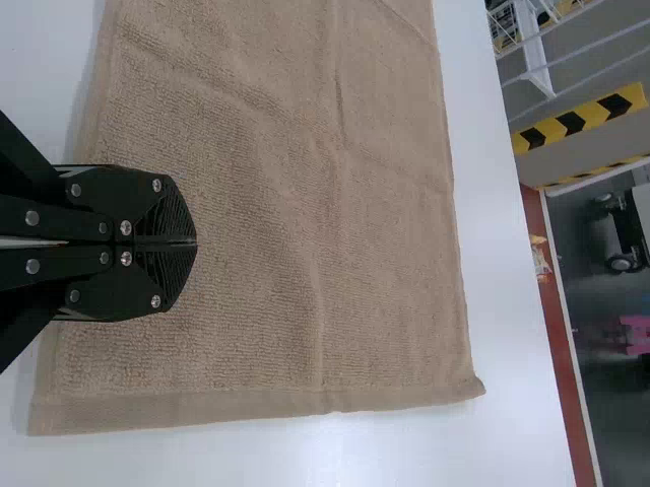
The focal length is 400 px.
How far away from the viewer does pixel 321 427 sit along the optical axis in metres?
0.25

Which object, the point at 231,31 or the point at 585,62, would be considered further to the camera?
the point at 585,62

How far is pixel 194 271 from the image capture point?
0.708ft

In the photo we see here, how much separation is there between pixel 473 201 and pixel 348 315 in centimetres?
24.5

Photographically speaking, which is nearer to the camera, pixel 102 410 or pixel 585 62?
pixel 102 410

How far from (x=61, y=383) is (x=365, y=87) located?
0.32m

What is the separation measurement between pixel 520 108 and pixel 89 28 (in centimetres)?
238.0

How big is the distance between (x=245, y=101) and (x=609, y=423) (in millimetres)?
3509

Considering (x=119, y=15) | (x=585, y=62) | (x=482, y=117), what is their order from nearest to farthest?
(x=119, y=15), (x=482, y=117), (x=585, y=62)

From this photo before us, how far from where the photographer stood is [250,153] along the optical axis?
0.26 m

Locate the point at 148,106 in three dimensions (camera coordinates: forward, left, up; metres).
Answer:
(0.220, 0.100, 0.075)

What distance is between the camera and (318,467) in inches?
9.52

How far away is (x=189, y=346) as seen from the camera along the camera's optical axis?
0.673 feet

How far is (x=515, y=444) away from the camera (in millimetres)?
394

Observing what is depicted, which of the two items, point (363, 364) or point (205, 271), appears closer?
point (205, 271)

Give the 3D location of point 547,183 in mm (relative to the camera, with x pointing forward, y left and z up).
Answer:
(2703, -1483, 396)

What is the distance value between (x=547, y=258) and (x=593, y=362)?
2.847 feet

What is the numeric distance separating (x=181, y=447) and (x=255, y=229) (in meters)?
0.12

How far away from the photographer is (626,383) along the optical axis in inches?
126.55

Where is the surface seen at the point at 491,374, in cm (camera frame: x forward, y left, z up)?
(39.4, -16.0, -13.3)

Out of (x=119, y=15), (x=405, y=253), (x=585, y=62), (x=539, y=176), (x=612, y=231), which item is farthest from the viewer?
(x=612, y=231)

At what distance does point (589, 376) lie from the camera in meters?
2.74

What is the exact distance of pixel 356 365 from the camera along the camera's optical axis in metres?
0.28
